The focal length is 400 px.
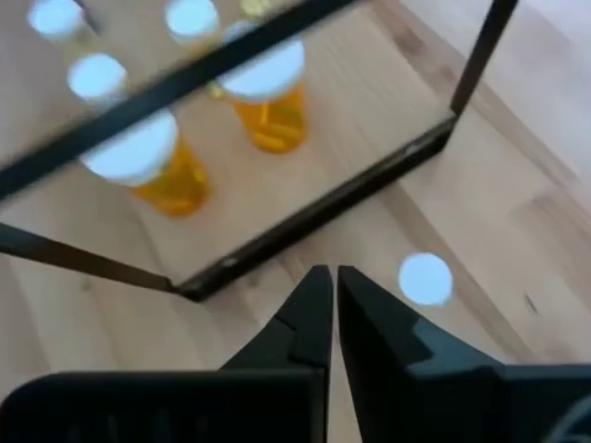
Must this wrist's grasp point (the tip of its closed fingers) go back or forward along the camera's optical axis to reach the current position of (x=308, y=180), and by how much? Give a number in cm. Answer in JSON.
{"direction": "forward", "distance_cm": 13.2}

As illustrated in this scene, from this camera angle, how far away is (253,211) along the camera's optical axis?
240 mm

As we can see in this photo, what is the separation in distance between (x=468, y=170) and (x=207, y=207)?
0.177 meters

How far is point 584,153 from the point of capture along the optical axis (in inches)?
10.45

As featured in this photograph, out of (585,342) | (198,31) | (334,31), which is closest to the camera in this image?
(198,31)

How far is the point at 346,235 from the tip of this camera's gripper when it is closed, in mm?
165

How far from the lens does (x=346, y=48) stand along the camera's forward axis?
0.266 m

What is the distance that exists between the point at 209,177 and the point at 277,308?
3.75 inches

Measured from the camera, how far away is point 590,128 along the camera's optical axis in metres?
0.270

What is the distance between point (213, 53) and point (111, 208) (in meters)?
0.237

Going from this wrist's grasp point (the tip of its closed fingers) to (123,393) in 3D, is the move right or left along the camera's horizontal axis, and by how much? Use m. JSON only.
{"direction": "left", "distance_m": 0.027}

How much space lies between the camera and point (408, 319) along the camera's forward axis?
0.247 feet

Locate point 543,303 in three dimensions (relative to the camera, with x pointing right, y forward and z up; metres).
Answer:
(0.152, 0.242, -0.050)

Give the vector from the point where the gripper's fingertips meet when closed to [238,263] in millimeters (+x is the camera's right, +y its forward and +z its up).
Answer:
(-47, 134, -8)

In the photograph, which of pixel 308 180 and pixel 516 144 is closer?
pixel 308 180

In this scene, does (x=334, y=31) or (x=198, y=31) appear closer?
(x=198, y=31)

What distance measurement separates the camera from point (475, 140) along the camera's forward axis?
0.917 ft

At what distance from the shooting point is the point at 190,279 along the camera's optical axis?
0.233 meters

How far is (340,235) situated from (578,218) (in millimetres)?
154

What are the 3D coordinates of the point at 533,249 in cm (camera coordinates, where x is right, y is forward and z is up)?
(15.2, 25.2, -1.8)

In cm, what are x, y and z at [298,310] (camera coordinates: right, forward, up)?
(0.1, 7.8, -1.7)

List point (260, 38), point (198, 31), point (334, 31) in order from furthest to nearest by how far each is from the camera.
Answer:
point (334, 31), point (198, 31), point (260, 38)

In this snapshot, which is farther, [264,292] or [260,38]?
[264,292]

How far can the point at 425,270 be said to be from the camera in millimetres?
199

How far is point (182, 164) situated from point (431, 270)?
5.43 inches

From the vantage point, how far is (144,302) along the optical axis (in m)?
0.280
